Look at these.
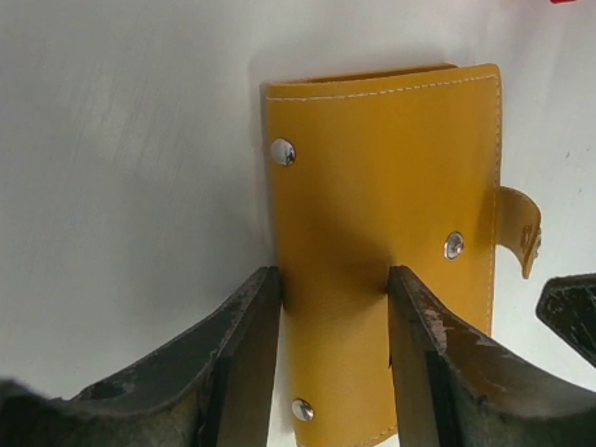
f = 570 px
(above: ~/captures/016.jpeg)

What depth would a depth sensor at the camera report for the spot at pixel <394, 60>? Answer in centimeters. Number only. 16.1
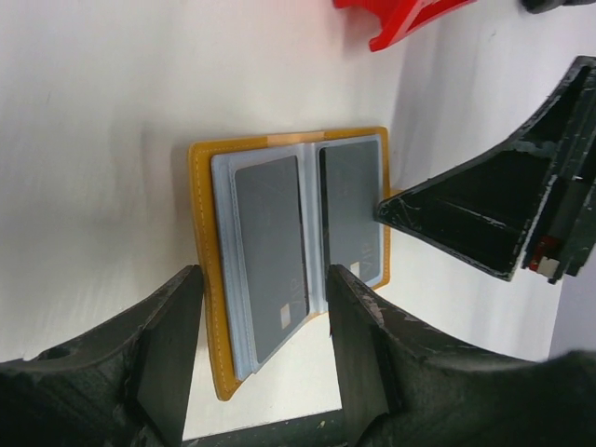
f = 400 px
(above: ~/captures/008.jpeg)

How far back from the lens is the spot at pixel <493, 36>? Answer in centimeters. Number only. 36.5
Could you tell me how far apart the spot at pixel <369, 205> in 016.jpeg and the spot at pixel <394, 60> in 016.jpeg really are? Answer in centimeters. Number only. 4.6
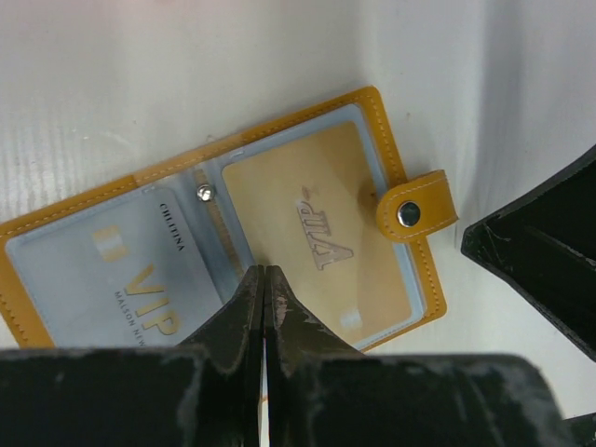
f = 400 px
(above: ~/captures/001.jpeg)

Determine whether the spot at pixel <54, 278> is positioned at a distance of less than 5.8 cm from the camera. no
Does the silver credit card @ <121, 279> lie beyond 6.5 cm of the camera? yes
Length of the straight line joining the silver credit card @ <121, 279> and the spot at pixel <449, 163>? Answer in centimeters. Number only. 14.6
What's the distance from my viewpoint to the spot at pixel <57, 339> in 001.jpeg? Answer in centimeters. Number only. 13.4
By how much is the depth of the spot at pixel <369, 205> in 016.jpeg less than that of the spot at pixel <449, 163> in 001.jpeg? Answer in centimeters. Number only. 3.9
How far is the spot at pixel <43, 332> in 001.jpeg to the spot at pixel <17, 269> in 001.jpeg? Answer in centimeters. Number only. 2.4
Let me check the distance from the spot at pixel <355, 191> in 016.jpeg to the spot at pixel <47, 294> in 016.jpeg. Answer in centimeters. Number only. 7.3
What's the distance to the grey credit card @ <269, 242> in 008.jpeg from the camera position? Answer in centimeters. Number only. 17.7
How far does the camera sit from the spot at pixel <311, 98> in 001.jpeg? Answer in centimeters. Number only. 16.0
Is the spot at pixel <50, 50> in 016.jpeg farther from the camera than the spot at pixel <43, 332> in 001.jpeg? no
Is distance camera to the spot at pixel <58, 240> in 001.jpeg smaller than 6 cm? no
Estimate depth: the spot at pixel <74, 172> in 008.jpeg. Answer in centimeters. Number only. 13.7
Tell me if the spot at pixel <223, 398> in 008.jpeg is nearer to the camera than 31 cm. yes
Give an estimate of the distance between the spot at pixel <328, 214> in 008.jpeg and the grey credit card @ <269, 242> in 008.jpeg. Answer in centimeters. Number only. 4.9
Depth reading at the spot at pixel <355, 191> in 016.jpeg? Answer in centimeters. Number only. 14.3
